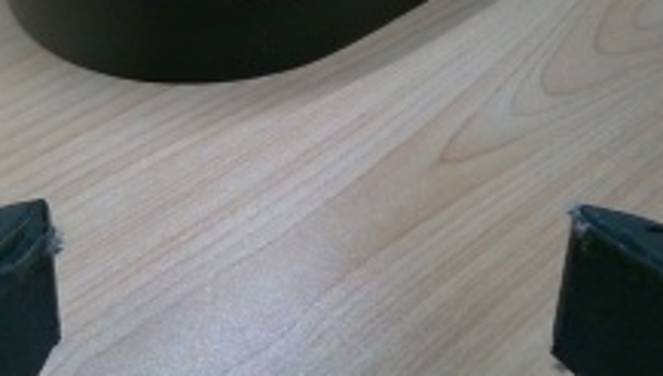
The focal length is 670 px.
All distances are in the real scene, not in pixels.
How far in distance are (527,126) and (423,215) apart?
0.047 meters

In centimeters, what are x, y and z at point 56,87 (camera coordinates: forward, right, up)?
(19.8, -8.6, 3.2)

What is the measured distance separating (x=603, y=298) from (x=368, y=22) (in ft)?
0.485

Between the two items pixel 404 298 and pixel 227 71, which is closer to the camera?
pixel 404 298

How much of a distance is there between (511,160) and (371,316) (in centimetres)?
6.5

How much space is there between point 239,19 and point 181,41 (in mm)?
18

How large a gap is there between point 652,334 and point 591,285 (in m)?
0.012

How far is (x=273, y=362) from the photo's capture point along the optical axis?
0.143 m

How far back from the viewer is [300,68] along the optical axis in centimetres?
21.0

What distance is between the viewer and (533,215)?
6.94 inches

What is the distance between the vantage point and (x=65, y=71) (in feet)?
0.667

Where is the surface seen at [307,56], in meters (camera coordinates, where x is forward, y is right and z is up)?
(0.209, -0.008, 0.041)

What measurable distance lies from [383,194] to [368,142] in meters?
0.019

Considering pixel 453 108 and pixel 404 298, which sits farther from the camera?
pixel 453 108

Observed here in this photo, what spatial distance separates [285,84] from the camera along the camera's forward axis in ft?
0.672

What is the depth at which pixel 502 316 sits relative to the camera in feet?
0.510

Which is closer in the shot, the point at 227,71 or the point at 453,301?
the point at 453,301

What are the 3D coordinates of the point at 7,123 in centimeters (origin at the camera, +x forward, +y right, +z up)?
(18.6, -9.6, 1.9)

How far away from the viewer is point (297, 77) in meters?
0.207

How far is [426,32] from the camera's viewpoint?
0.227 meters

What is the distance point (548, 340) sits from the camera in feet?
0.499
